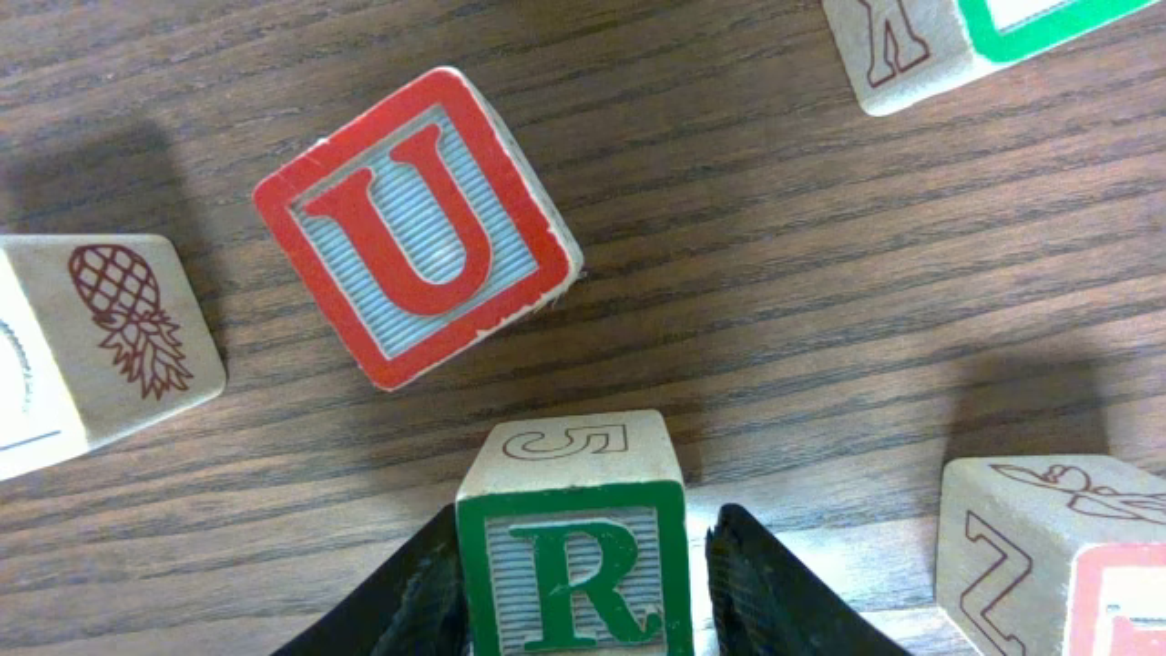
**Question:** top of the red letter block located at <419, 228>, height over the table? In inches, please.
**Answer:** 1.2

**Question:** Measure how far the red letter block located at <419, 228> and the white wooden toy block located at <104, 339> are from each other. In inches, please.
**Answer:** 2.0

